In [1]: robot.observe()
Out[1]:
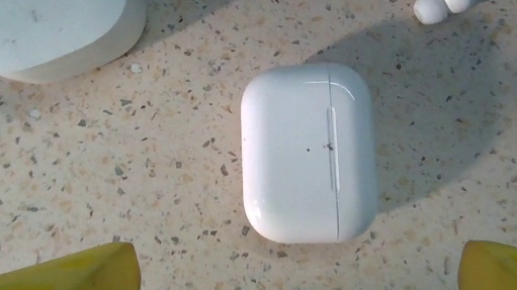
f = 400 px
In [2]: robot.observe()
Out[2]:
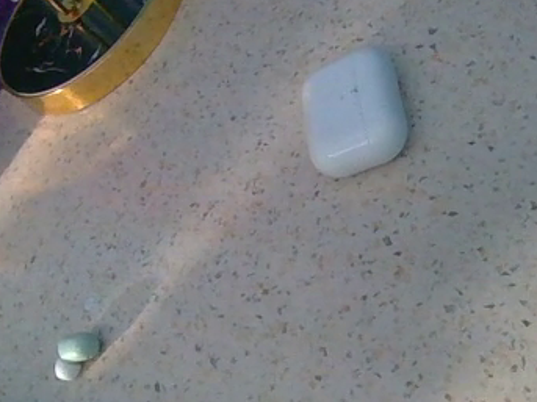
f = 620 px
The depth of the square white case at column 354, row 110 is 26.0 centimetres.
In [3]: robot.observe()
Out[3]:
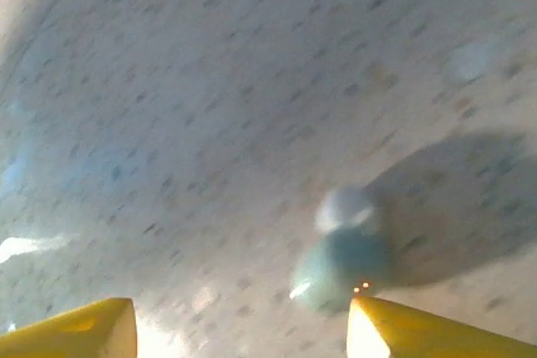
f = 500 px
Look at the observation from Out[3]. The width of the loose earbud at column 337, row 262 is 1.8 centimetres.
